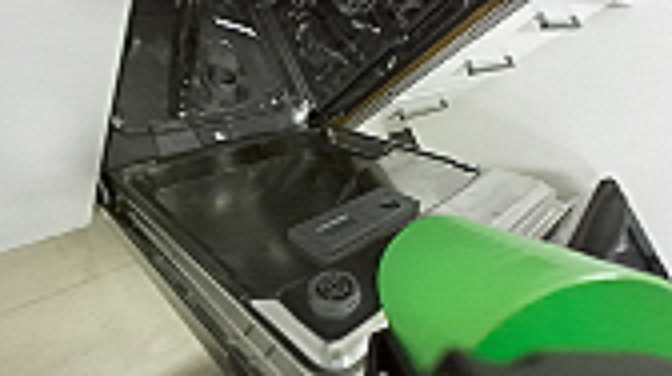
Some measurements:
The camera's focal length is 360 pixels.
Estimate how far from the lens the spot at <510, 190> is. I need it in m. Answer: 0.594 m
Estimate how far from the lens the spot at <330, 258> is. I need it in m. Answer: 0.452 m
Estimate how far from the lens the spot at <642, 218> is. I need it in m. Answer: 0.998 m
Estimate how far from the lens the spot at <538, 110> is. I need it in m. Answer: 1.117 m
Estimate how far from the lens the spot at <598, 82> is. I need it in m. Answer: 0.993 m
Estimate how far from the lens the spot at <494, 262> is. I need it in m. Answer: 0.111 m
